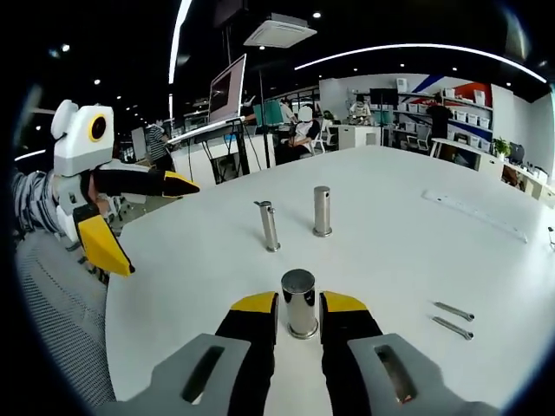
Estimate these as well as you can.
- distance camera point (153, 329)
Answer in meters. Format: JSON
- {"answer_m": 0.116}
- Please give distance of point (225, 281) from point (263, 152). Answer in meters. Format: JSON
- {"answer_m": 2.006}
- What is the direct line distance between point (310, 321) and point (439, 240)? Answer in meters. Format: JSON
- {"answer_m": 0.216}
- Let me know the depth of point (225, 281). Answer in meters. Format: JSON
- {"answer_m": 0.182}
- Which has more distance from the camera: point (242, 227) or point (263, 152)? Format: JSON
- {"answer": "point (263, 152)"}
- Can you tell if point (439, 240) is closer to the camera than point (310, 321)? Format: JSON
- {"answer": false}
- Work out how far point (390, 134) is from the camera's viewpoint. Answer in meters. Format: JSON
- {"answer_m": 4.147}
